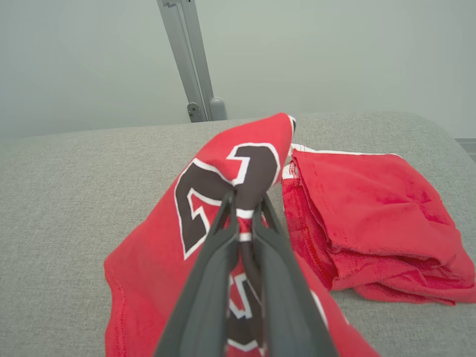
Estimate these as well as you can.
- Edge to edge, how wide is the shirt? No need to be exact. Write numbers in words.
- fifteen centimetres
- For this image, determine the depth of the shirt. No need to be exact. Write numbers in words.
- twenty-three centimetres
